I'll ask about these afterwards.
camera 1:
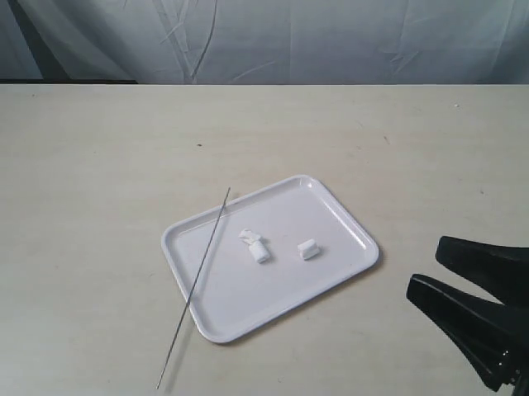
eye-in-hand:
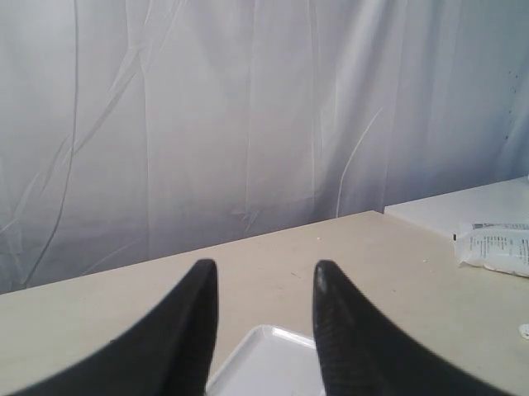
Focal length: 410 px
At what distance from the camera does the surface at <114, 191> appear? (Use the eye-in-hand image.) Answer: 86.6 cm
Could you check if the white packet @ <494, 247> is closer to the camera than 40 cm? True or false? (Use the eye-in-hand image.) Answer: false
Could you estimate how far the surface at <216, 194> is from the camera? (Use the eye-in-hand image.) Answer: 98.4 cm
